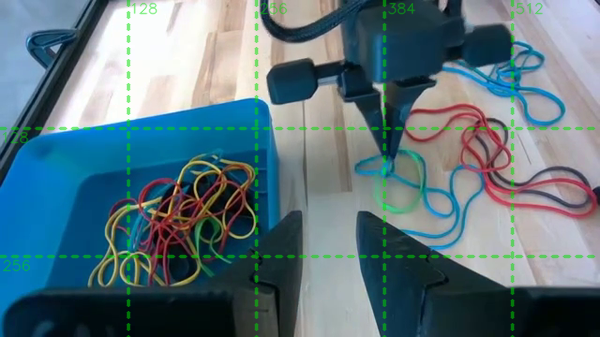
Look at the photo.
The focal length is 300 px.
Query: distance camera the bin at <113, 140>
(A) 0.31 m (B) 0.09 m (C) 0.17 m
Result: (A)
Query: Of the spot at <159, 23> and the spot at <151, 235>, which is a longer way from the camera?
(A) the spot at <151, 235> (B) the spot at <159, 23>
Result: (B)
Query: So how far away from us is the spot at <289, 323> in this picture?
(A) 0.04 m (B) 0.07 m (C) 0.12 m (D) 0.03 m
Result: (B)
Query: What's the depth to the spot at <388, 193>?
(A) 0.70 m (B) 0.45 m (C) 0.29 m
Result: (C)
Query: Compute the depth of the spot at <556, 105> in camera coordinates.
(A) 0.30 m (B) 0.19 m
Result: (A)
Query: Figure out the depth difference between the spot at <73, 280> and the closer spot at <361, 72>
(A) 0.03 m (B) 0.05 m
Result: (B)
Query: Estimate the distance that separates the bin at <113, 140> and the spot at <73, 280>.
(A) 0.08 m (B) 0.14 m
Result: (B)
